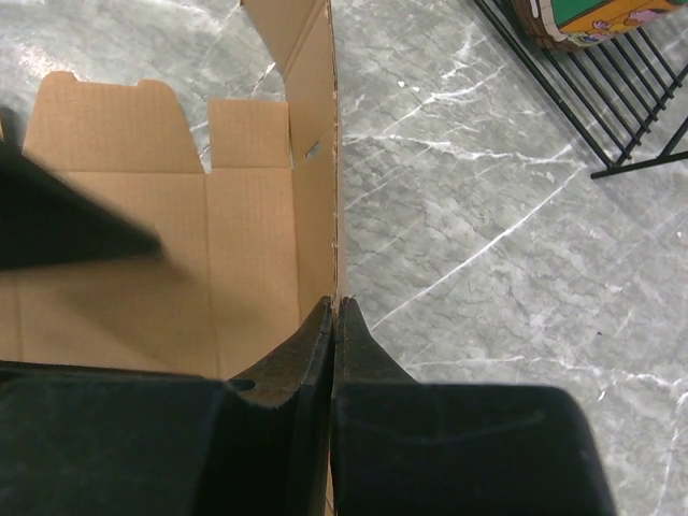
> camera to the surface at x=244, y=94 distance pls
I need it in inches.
9.7
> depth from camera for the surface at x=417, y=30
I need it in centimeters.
27.9
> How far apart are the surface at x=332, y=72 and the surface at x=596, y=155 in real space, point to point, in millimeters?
243
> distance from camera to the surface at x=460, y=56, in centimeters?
28.9
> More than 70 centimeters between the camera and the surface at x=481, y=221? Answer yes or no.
No
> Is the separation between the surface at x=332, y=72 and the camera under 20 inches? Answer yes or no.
Yes
